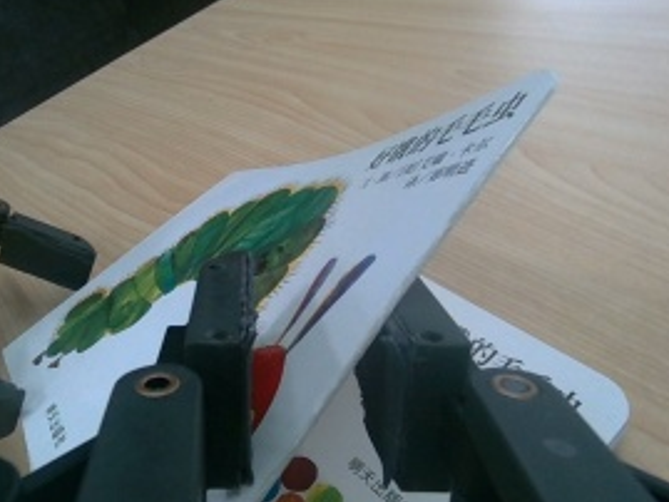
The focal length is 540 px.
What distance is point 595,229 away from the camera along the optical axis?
211 millimetres

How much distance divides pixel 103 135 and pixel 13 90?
2.752ft

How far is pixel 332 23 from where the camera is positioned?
42.5 centimetres

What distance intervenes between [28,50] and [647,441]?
46.78 inches

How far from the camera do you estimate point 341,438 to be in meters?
0.153

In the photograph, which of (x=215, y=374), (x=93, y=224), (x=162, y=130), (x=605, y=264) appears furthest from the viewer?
(x=162, y=130)

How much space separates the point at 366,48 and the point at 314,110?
79mm

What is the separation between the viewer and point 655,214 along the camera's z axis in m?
0.212

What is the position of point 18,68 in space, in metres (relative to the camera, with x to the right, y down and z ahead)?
(-0.629, -0.367, 1.007)

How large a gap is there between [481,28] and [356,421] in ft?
0.946

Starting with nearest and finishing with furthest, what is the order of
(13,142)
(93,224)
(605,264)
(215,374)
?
(215,374)
(605,264)
(93,224)
(13,142)

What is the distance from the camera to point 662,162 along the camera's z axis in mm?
232

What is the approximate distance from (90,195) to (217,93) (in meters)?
0.121

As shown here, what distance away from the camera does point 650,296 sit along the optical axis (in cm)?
18.6

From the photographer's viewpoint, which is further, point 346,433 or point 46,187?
point 46,187

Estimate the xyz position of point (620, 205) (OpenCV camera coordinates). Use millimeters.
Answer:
(106, -17, 219)

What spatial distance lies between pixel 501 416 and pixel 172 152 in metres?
0.298

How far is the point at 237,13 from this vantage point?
0.501m

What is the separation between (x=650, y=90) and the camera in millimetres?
270

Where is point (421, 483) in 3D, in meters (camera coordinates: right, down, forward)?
(0.012, 0.033, 0.078)

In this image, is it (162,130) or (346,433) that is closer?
(346,433)

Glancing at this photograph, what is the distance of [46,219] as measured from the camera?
302 millimetres

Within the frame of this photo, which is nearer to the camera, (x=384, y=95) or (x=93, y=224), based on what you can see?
(x=93, y=224)
